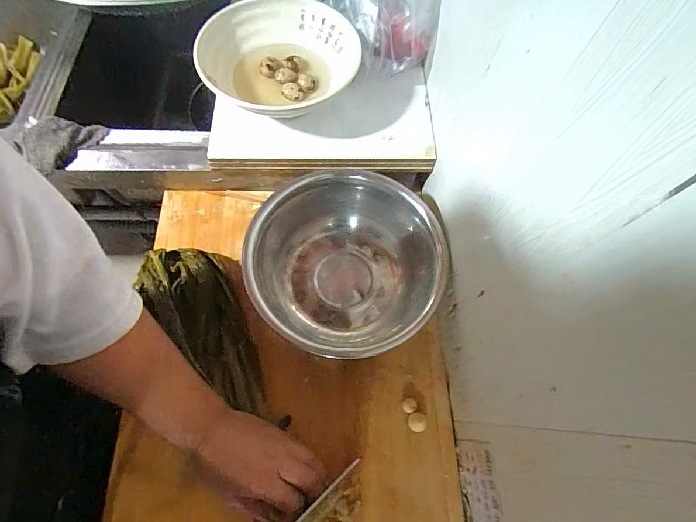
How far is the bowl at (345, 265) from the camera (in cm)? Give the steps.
Edge pixels: (241, 264), (448, 264)
Physical size: about 26.0 cm
Size in pixels = 448 - 241 = 207 px
Focal length: about 370 px
Distance = focal length * physical size / size in pixels = 370 * 26.0 / 207 = 46.5 cm
